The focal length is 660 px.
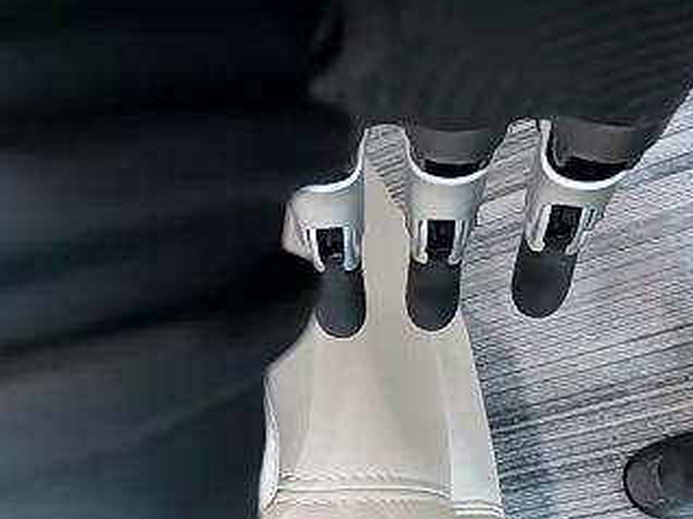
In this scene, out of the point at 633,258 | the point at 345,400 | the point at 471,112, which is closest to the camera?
the point at 471,112

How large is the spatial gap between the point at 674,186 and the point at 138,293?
62.0cm

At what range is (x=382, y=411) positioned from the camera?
0.33 metres

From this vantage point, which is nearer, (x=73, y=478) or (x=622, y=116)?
(x=73, y=478)

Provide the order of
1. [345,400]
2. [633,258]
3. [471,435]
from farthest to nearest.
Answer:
[633,258]
[471,435]
[345,400]

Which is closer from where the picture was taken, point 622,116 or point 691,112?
point 622,116

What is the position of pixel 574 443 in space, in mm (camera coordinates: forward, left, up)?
(548, -200, -160)

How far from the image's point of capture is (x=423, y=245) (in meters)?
0.18

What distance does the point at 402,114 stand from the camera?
0.09 meters

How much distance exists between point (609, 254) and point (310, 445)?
1.390 feet

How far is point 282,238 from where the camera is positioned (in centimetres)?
6.5

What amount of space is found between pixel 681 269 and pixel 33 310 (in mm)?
600

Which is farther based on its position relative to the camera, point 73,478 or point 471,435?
point 471,435

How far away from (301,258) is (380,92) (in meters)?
0.02

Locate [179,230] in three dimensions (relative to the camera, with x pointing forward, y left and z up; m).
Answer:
(0.055, 0.013, 0.002)

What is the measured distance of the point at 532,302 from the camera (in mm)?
185

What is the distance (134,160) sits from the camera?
5.1 cm

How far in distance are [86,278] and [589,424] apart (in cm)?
56.6

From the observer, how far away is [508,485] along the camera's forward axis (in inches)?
21.92

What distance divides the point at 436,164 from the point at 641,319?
479 millimetres

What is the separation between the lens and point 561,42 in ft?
0.25

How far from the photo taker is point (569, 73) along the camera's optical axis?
8.1cm

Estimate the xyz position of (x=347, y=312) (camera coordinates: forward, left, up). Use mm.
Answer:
(178, -1, -15)
